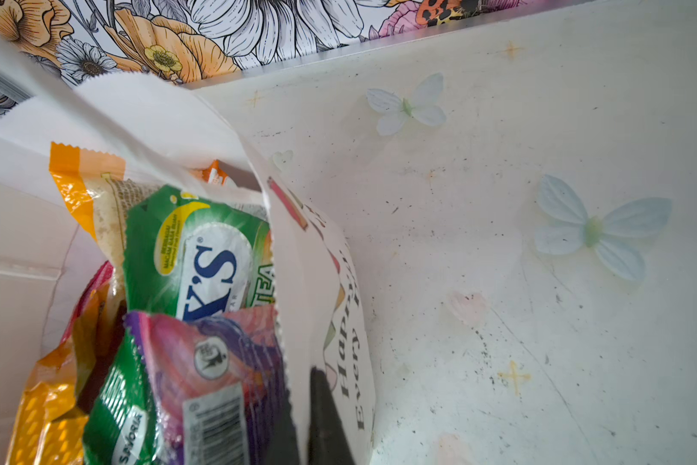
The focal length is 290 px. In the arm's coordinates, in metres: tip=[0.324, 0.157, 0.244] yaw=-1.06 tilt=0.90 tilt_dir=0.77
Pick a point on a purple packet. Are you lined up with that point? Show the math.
Purple packet: pixel (212, 351)
Spot straight below the gripper: (339, 375)
Offset right in the image ≈ -0.024 m
Offset up in the image ≈ 0.010 m
Image right, in the arm's axes = (cos(yaw), sin(yaw)) = (cos(-1.06), sin(-1.06)) = (0.489, -0.872)
Image up, in the arm's axes = (-sin(yaw), cos(yaw)) = (0.872, 0.489)
Move = offset right × image right + offset up × image up = -0.024 × (0.489, -0.872) + 0.010 × (0.872, 0.489) = (-0.003, 0.026) m
Target = tip + move = (0.324, 0.157) + (-0.003, 0.026) = (0.321, 0.183) m
Length of the move = √((-0.003)² + 0.026²) = 0.026 m
Lined up (within 0.02 m)? 0.026 ≥ 0.02, so no
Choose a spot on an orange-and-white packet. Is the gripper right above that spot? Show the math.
Orange-and-white packet: pixel (87, 182)
Spot straight below the gripper: (339, 375)
Offset right in the image ≈ -0.101 m
Offset up in the image ≈ 0.080 m
Image right, in the arm's axes = (cos(yaw), sin(yaw)) = (cos(-1.06), sin(-1.06)) = (0.489, -0.872)
Image up, in the arm's axes = (-sin(yaw), cos(yaw)) = (0.872, 0.489)
Move = offset right × image right + offset up × image up = -0.101 × (0.489, -0.872) + 0.080 × (0.872, 0.489) = (0.020, 0.127) m
Target = tip + move = (0.324, 0.157) + (0.020, 0.127) = (0.344, 0.284) m
Length of the move = √(0.020² + 0.127²) = 0.129 m
Lined up (within 0.02 m)? 0.129 ≥ 0.02, so no
